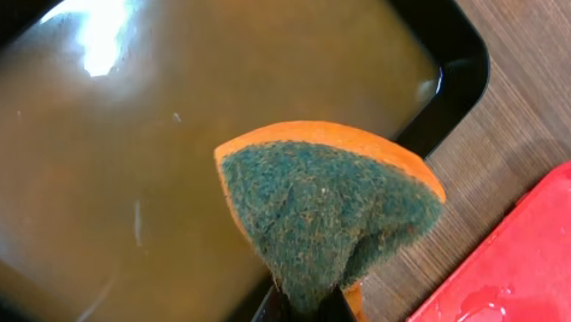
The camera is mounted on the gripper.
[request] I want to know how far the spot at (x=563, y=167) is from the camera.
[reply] It's 0.257 m away.
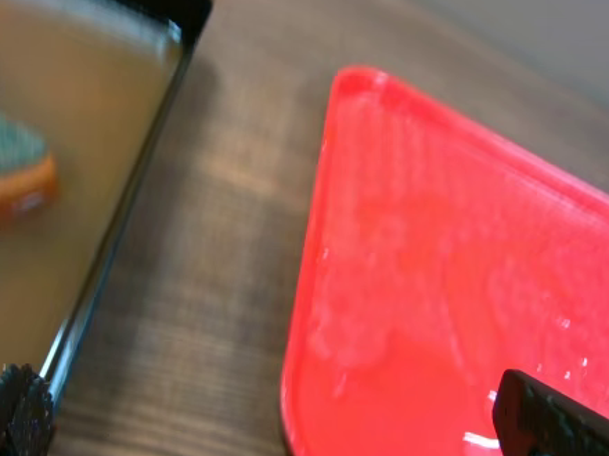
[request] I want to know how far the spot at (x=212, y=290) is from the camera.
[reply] It's 0.195 m away.
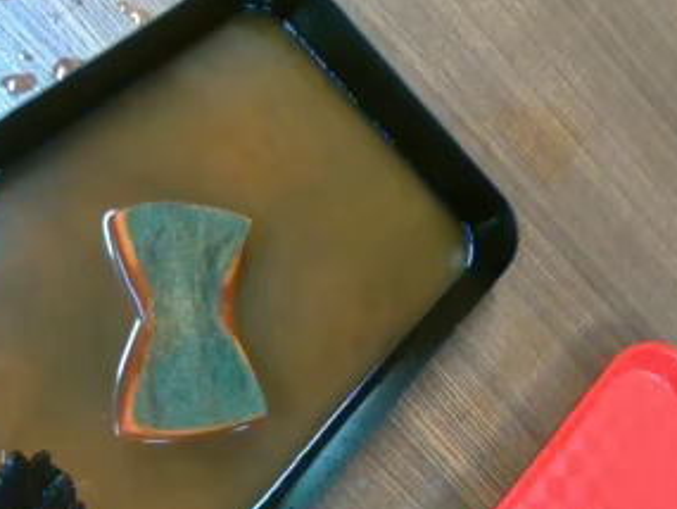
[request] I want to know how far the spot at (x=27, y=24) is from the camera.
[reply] It's 0.354 m away.
